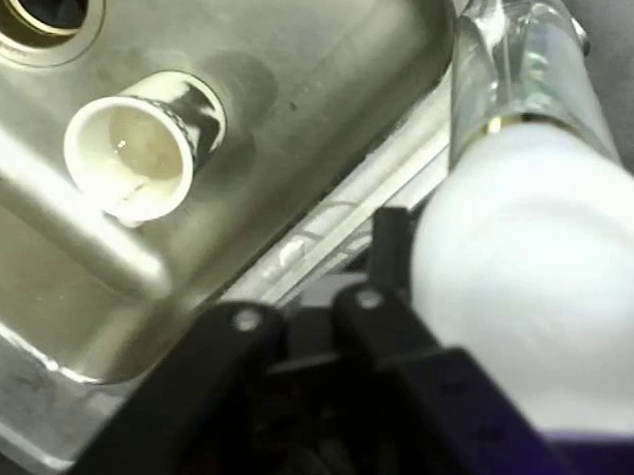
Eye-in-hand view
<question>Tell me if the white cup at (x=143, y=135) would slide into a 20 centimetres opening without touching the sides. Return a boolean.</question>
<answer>true</answer>
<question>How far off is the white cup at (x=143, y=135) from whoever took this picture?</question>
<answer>about 53.7 centimetres</answer>
